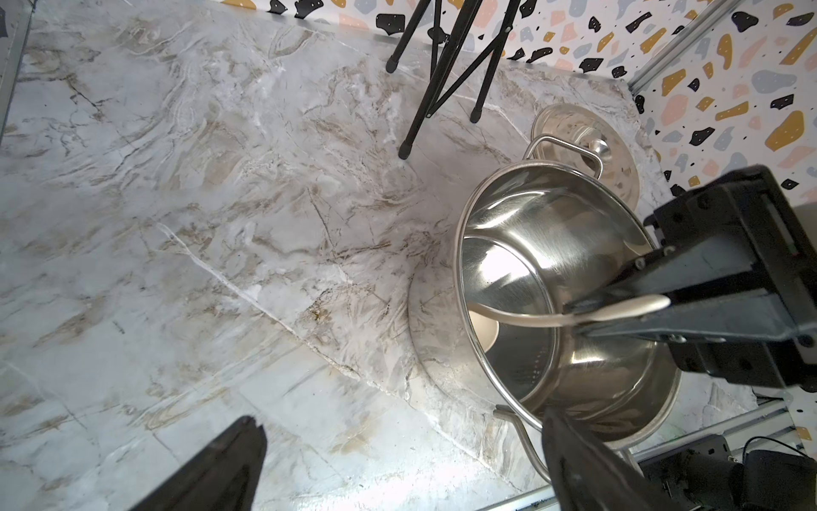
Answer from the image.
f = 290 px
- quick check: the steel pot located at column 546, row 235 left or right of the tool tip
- Right
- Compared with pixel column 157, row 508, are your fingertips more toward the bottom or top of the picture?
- Top
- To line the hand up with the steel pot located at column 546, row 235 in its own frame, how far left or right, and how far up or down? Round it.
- Right by 21 centimeters and down by 6 centimeters
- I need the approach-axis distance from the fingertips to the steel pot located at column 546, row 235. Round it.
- 33 centimeters
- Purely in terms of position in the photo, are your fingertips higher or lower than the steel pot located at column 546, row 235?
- Lower
